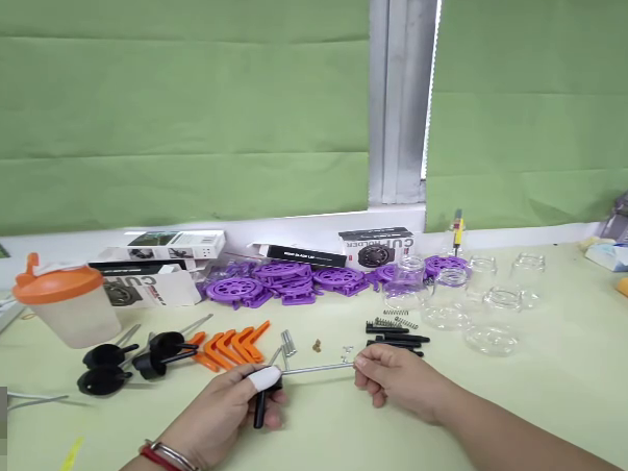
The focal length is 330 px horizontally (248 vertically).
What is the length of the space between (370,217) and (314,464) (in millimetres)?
523

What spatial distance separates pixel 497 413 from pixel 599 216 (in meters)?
0.786

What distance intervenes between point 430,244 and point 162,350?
0.578m

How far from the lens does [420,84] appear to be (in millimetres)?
654

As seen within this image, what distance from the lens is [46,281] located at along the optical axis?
467 millimetres

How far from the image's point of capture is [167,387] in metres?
0.414

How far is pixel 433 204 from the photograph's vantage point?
70.7cm

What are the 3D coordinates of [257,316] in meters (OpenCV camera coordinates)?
(-0.091, 0.178, 0.554)

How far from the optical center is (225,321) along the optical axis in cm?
54.4

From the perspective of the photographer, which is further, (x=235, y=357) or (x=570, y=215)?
(x=570, y=215)

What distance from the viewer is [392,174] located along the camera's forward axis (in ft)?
2.428

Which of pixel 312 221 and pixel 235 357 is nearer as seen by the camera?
pixel 235 357

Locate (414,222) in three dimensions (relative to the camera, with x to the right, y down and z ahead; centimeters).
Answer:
(22.0, -3.7, 70.8)

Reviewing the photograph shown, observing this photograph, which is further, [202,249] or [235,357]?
[202,249]

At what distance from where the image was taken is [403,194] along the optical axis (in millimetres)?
763

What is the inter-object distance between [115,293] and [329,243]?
388 millimetres

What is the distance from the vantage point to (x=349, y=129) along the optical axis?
1.820 ft

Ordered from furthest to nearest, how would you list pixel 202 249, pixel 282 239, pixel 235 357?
pixel 282 239 → pixel 202 249 → pixel 235 357

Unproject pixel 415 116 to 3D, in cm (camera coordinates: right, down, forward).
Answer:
(21.1, -31.9, 68.6)

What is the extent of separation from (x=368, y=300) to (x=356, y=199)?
0.815 ft

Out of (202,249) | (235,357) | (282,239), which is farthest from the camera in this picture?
(282,239)

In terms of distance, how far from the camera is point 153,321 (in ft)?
1.855

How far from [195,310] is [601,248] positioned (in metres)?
0.852
